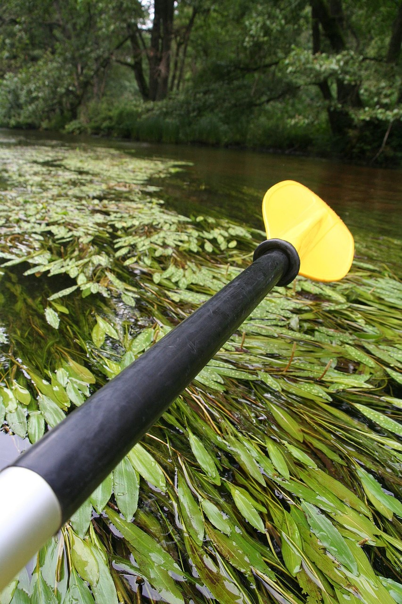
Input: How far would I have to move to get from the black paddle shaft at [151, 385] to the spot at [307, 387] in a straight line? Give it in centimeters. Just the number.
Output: 37.1
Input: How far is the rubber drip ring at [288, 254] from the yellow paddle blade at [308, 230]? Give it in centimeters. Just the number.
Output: 15.9
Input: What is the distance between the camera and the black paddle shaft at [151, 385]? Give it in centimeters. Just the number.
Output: 26.0
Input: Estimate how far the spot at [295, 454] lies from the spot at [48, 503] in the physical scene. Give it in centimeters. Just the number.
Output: 33.4
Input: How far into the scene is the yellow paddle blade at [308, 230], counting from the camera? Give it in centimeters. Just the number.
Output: 63.5
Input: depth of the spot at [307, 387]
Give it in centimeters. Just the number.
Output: 57.9
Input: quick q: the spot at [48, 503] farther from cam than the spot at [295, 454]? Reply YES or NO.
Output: NO
